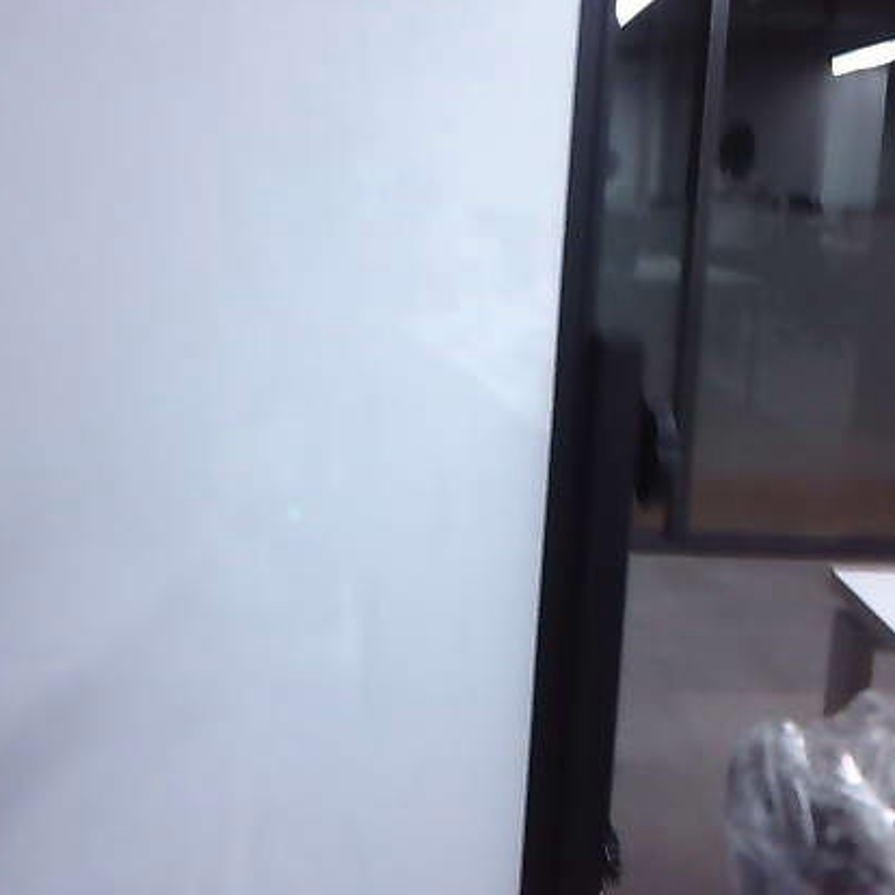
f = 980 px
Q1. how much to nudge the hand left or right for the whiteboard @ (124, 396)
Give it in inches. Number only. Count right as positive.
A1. -5.2

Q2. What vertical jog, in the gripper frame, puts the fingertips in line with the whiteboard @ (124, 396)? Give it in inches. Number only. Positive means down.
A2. 5.8

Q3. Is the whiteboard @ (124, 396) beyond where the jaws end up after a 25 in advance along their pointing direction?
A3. No.

